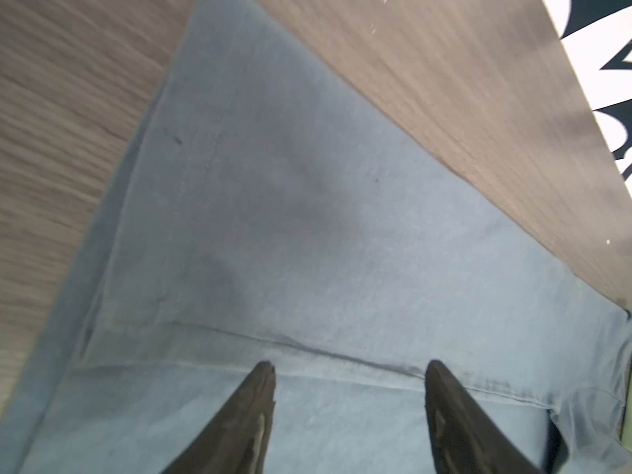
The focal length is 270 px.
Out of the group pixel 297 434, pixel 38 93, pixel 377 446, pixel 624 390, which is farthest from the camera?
pixel 624 390

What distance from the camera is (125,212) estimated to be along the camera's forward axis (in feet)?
0.336

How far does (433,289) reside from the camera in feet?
0.562

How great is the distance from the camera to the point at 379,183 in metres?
0.149

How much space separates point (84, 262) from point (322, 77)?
0.120 metres

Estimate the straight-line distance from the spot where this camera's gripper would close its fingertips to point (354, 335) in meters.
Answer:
0.053

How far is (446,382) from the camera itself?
0.254ft

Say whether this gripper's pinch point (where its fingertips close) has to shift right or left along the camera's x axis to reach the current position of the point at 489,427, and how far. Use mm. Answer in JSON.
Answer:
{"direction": "right", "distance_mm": 32}

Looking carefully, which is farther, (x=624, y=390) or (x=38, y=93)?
(x=624, y=390)

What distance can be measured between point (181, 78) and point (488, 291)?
23.2cm

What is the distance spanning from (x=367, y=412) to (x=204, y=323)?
4.10 inches

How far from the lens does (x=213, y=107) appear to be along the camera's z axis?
0.111m

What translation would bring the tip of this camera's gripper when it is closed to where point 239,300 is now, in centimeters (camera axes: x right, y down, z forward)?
(-4.3, -2.2, 2.6)

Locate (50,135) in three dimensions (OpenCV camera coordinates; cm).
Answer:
(-8.4, -3.1, 9.5)

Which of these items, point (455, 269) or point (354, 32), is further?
point (455, 269)

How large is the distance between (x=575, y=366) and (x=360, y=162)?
0.370m

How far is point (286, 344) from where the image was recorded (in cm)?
13.1

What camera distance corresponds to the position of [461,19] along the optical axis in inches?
6.95

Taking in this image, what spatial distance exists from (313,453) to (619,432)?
1.889 feet

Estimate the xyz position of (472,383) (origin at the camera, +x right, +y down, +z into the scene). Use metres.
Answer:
(0.120, 0.105, 0.193)

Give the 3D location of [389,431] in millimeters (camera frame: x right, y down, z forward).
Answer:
(46, 111, 161)

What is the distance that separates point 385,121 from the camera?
149mm

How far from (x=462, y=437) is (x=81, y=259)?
0.127 m

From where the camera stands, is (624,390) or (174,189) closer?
(174,189)

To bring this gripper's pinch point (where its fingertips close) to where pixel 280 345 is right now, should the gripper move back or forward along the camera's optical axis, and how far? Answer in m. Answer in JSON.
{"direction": "forward", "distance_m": 0.035}

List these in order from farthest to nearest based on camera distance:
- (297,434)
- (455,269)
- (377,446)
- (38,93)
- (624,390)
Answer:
(624,390), (455,269), (377,446), (297,434), (38,93)

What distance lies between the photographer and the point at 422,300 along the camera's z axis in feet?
0.549
